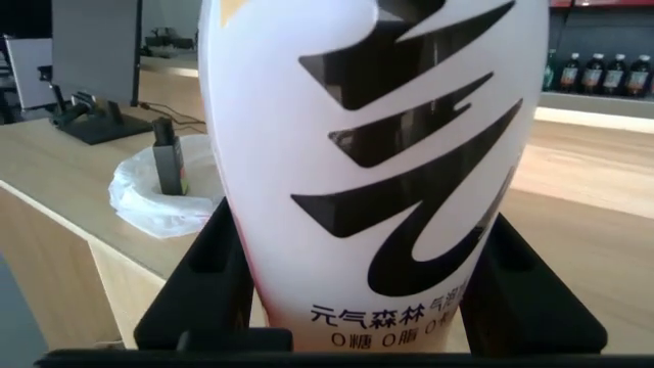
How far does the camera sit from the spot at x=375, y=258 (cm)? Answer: About 6.6cm.
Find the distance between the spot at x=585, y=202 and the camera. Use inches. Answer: About 21.6in.
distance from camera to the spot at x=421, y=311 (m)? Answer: About 0.076m.
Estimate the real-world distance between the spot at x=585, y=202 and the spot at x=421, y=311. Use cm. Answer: About 62.0cm.
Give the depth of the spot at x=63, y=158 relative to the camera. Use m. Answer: About 0.800m.
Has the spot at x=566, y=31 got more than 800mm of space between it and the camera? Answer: Yep.
